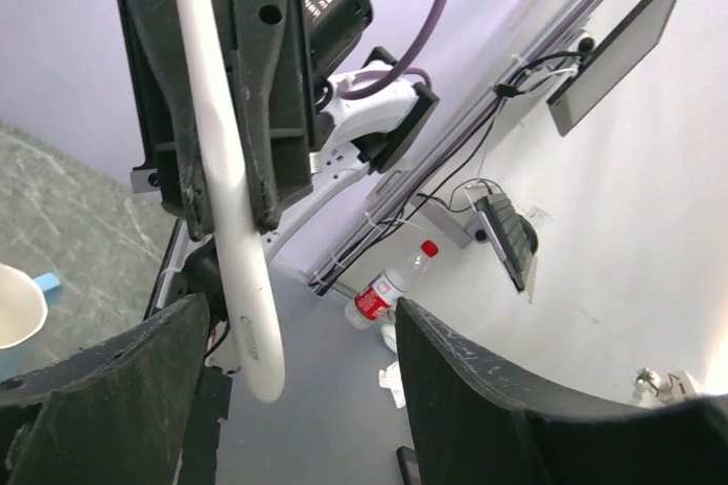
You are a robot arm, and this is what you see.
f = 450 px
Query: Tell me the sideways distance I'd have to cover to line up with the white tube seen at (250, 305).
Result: 1.3 centimeters to the left to line up with the white tube seen at (250, 305).
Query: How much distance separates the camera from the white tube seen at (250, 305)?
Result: The depth is 12.5 centimeters.
